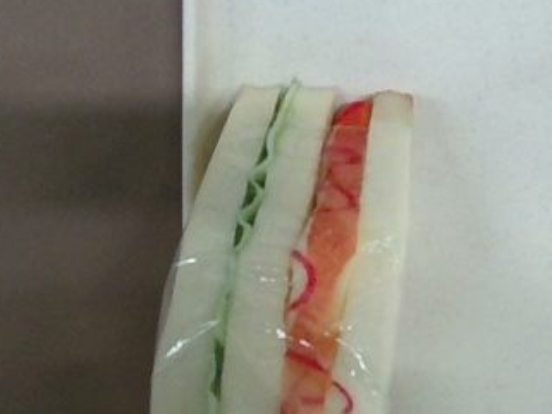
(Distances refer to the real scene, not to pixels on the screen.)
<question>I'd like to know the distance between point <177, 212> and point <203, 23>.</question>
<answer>5.7 cm</answer>
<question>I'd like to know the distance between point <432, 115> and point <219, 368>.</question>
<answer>10.0 cm</answer>
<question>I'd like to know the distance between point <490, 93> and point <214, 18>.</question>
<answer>8.2 cm</answer>
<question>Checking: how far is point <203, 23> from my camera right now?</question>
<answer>18.9 cm</answer>
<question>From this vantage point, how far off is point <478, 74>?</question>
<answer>18.6 cm</answer>
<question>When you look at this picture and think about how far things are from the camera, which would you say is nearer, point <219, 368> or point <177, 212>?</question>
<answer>point <219, 368></answer>
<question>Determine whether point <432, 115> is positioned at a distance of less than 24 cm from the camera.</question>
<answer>yes</answer>
